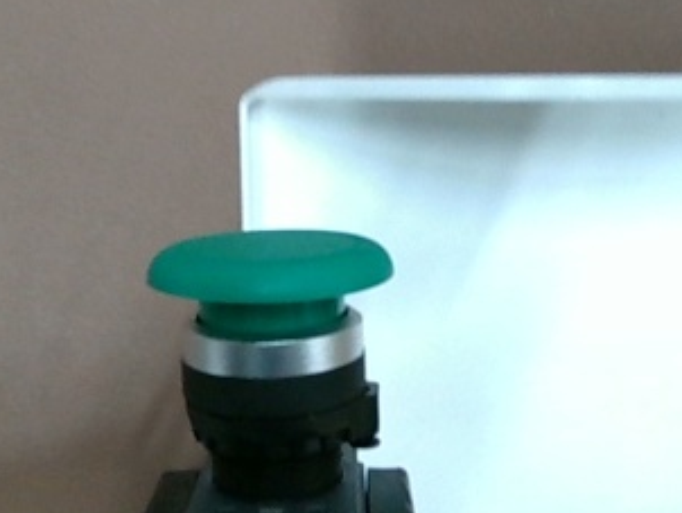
Q: What's your best estimate of how long the round green cap at (267, 285) is? No need to be exact. Don't use digits.
A: three centimetres
Q: What is the distance between the camera and the round green cap at (267, 285)? No need to be exact. Don't use digits.
A: twelve centimetres
